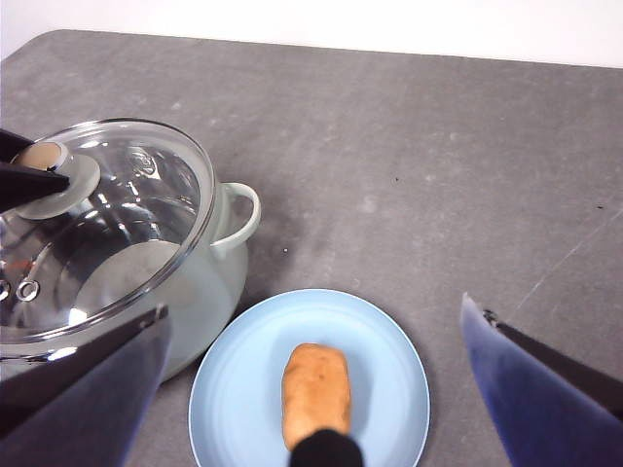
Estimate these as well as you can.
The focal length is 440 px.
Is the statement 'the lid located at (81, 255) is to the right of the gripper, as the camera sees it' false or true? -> false
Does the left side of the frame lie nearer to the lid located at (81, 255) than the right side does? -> yes
